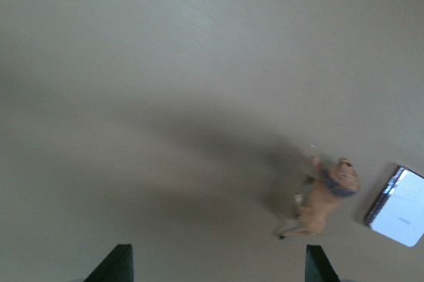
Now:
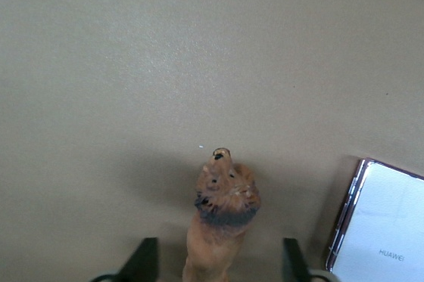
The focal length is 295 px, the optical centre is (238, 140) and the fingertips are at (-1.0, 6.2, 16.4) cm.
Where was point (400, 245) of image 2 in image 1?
[411, 216]
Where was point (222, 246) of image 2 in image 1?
[333, 204]
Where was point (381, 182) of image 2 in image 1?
[409, 182]
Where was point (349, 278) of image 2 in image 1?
[379, 229]
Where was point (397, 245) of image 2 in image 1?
[409, 216]
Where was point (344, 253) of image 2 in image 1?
[379, 216]
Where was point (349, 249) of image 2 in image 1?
[383, 214]
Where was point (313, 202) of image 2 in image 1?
[367, 185]
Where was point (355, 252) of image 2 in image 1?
[386, 216]
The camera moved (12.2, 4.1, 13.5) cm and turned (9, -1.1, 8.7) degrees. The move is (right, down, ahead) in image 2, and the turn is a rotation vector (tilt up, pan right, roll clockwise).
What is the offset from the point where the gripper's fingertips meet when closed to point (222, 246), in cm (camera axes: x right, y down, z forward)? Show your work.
In image 1: (333, 204)
Lens distortion: small
Corrected for the turn = (333, 204) rotated by (-9, 1.1, -8.7) degrees = (356, 238)
Disparity in x = 356 - 222 = 134 px
Pixels from centre = 356 - 238 = 118 px
Depth = (focal length · move right - pixels from centre · move ahead) / disparity = (295 · 12.2 - 118 · 13.5) / 134 = (3599 - 1593) / 134 = 2006 / 134 = 15.0 cm
Right of the camera = (x - centre x) · depth / focal length = (222 - 238) · 15.0 / 295 = -0.8 cm
Down from the camera = (y - centre y) · depth / focal length = (246 - 140) · 15.0 / 295 = 5.4 cm
Offset = (right, down, depth) - fingertips = (-0.8, 5.4, 15.0) - (-1.0, 6.2, 16.4) = (0.2, -0.8, -1.4) cm
Between the fingers? yes
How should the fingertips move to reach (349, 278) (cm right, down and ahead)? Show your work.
In image 1: (379, 229)
Lens distortion: small
Corrected for the turn = (379, 229) rotated by (-9, 1.1, -8.7) degrees = (411, 258)
Disparity in x = 411 - 349 = 62 px
Pixels from centre = 411 - 238 = 173 px
Depth = (focal length · move right - pixels from centre · move ahead) / disparity = (295 · 12.2 - 173 · 13.5) / 62 = (3599 - 2335.5) / 62 = 1263.5 / 62 = 20.4 cm
Right of the camera = (x - centre x) · depth / focal length = (349 - 238) · 20.4 / 295 = 7.7 cm
Down from the camera = (y - centre y) · depth / focal length = (278 - 140) · 20.4 / 295 = 9.5 cm
Offset = (right, down, depth) - fingertips = (7.7, 9.5, 20.4) - (-1.0, 6.2, 16.4) = (8.7, 3.3, 4.0) cm
Between the fingers? no
